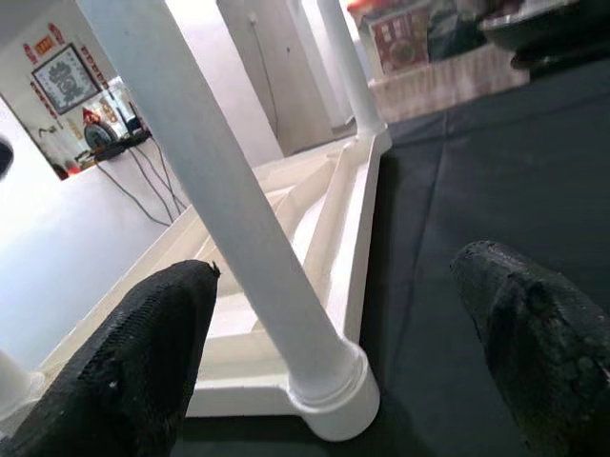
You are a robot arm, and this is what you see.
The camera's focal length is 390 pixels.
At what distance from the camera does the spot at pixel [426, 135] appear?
About 64.7 cm.

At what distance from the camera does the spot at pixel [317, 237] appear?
About 37.9 cm.

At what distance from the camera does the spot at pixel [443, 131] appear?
About 63.6 cm.

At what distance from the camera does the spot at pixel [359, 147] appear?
About 57.7 cm.

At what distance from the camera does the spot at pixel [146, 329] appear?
About 7.0 cm.

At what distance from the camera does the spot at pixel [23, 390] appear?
About 34.1 cm.

